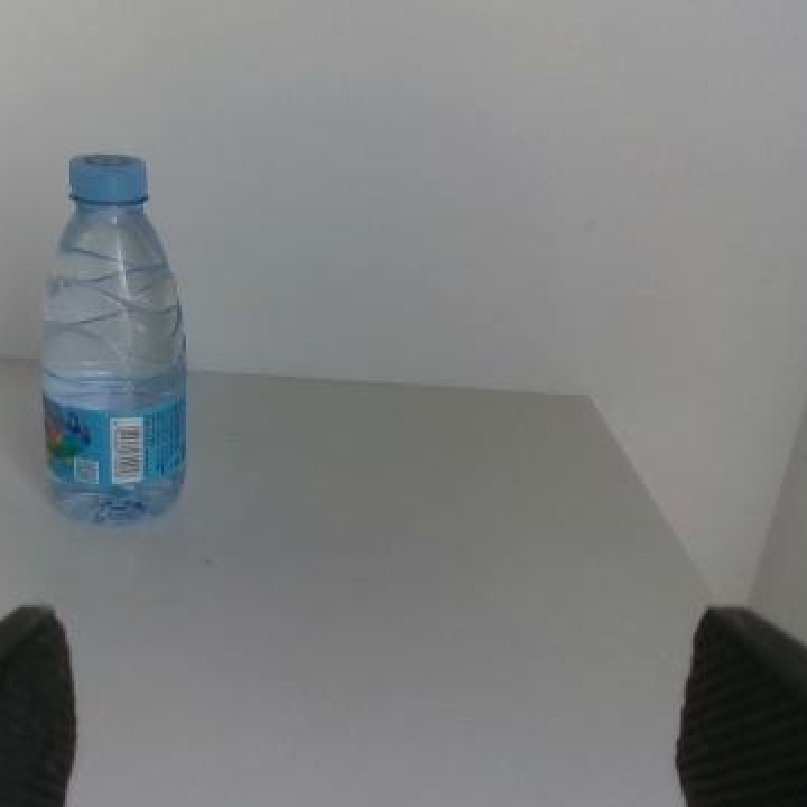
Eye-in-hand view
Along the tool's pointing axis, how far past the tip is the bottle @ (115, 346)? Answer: 34.0 centimetres in the pointing direction.
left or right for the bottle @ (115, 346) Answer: I'd say left.
